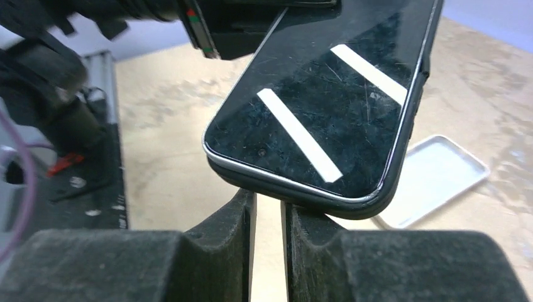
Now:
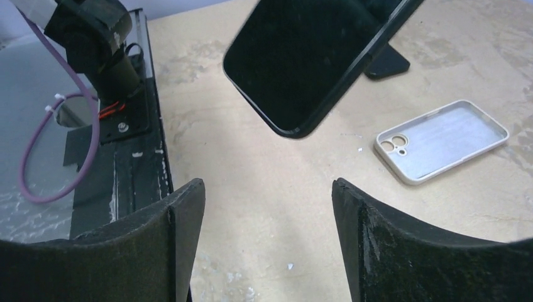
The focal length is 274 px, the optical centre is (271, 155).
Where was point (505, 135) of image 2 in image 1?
[483, 170]
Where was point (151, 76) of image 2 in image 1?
[114, 121]
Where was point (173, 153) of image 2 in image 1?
[135, 208]
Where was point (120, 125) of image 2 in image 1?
[72, 180]
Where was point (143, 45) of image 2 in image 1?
[107, 89]
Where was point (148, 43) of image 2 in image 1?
[112, 86]
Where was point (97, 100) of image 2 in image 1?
[52, 151]
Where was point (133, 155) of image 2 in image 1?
[87, 214]
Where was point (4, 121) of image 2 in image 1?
out of view
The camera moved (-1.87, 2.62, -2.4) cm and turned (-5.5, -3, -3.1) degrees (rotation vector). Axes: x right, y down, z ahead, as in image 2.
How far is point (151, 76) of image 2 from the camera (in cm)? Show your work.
Same point in image 1: (114, 121)
Lens distortion: small
With the camera's turn undone = (114, 121) rotated by (5.5, 3, 3.1) degrees = (133, 87)
Shift in x = 133 - 151 = -18 px
Pixels from centre = 133 - 271 = -138 px
Depth = (focal length · move right - pixels from centre · move ahead) / shift = (274 · (-1.87) - (-138) · (-2.4)) / (-18) = (-512.38 - 331.2) / (-18) = -843.58 / (-18) = 46.9 cm
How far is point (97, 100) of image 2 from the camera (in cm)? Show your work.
Same point in image 1: (52, 151)
Lens distortion: small
With the camera's turn undone = (52, 151) rotated by (5.5, 3, 3.1) degrees = (74, 114)
Shift in x = 74 - 97 = -23 px
Pixels from centre = 74 - 271 = -197 px
Depth = (focal length · move right - pixels from centre · move ahead) / shift = (274 · (-1.87) - (-197) · (-2.4)) / (-23) = (-512.38 - 472.8) / (-23) = -985.18 / (-23) = 42.8 cm
